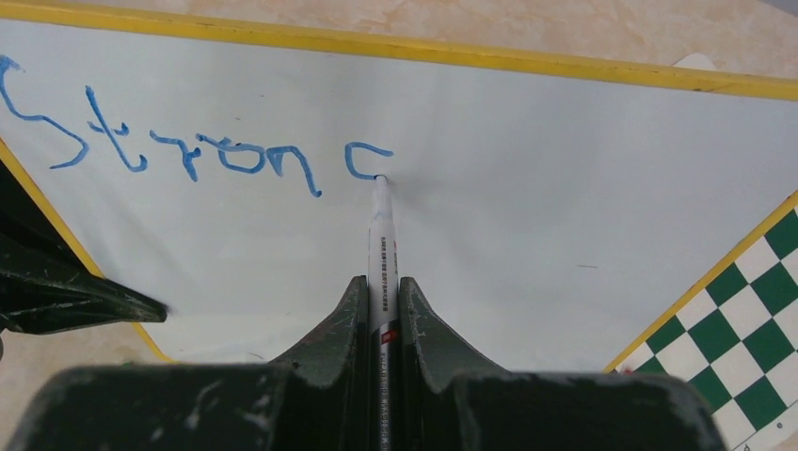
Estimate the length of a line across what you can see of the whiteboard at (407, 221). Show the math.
Physical size ≈ 33.9 cm
Edge pixels: (36, 184), (724, 253)
Apparent size = √((724 − 36)² + (253 − 184)²) = 691 px
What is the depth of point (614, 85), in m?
0.143
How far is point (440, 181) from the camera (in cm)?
17.9
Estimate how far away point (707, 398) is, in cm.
36.3
